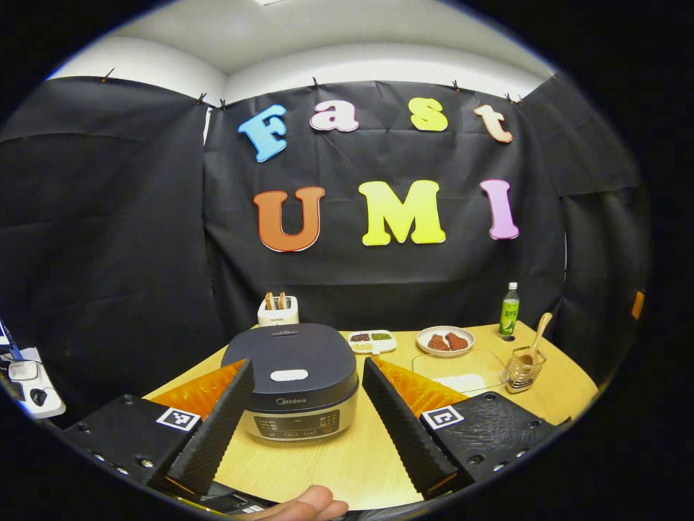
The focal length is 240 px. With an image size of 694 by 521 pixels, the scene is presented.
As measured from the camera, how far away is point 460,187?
75.7 cm

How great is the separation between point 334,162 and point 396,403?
853 mm

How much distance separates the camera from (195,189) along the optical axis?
77.8 cm

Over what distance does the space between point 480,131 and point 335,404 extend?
1124 millimetres

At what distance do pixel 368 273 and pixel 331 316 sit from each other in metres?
0.220

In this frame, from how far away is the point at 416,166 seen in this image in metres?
0.765

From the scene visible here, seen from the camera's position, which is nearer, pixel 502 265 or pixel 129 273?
pixel 129 273

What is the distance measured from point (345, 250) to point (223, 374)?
702 mm

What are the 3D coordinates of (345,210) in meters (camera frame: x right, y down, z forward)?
(-0.001, -0.198, 0.786)

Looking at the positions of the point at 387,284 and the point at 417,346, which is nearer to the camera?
the point at 417,346

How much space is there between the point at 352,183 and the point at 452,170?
1.308ft

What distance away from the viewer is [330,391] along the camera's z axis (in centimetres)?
25.7

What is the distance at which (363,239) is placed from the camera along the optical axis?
0.789m

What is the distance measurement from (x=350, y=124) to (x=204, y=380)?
3.137 feet

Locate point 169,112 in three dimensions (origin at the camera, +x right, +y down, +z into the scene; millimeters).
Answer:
(-734, -753, 567)

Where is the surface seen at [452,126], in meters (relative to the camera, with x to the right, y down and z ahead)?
(0.469, -0.628, 0.737)

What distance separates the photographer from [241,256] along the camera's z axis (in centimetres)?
80.2

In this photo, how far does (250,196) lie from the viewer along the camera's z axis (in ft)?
2.659

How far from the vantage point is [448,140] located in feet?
2.445

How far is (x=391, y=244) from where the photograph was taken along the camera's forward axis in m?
0.791

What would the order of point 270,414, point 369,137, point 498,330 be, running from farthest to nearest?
point 369,137 > point 498,330 > point 270,414

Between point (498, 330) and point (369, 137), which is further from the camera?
point (369, 137)

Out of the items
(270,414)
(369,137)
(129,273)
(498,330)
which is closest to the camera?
(270,414)
